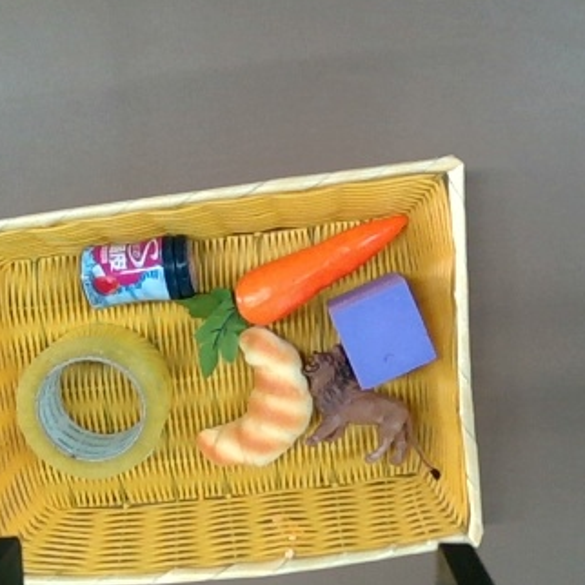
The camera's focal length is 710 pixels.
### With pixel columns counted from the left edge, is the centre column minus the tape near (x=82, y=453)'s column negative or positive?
Positive.

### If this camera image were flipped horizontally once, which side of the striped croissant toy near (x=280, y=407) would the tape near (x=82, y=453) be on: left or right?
Right.

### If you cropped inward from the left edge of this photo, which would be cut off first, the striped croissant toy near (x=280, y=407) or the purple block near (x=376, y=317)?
The striped croissant toy.

